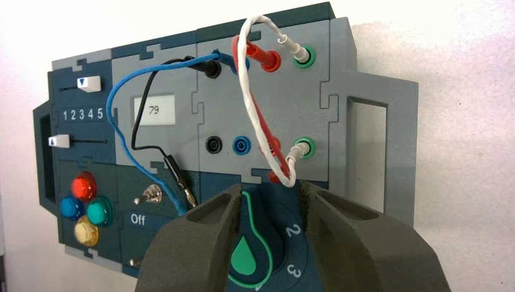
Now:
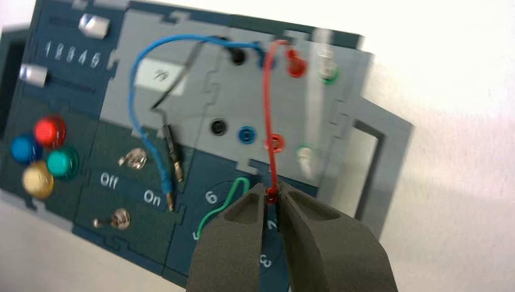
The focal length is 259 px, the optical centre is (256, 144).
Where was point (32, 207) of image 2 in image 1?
[89, 256]
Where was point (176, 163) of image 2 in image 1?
[185, 190]
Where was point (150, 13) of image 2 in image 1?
[129, 56]
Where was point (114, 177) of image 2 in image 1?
[141, 216]
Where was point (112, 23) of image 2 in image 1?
[102, 77]
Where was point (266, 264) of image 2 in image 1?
[297, 274]
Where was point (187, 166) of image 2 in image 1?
[198, 190]
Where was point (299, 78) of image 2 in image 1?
[276, 71]
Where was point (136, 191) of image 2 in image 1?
[161, 224]
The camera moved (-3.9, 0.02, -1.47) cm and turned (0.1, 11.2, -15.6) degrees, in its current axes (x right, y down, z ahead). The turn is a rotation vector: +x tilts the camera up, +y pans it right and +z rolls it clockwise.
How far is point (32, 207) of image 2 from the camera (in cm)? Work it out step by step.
Match in image 1: (89, 256)
Lens distortion: small
Corrected for the turn = (89, 256) rotated by (-0.1, -11.2, 15.6) degrees = (-25, 211)
Parallax in x = -25 - 32 = -57 px
Pixels from centre = -25 - 256 = -281 px
Depth = (focal length * move right - pixels from centre * move ahead) / parallax = (259 * (-3.9) - (-281) * (-1.47)) / (-57) = (-1010.1 - 413.07) / (-57) = -1423.17 / (-57) = 25.0 cm
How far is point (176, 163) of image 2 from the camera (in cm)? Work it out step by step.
Match in image 1: (185, 190)
Lens distortion: small
Corrected for the turn = (185, 190) rotated by (-0.1, -11.2, 15.6) degrees = (116, 165)
Parallax in x = 116 - 176 = -60 px
Pixels from centre = 116 - 256 = -140 px
Depth = (focal length * move right - pixels from centre * move ahead) / parallax = (259 * (-3.9) - (-140) * (-1.47)) / (-60) = (-1010.1 - 205.8) / (-60) = -1215.9 / (-60) = 20.3 cm
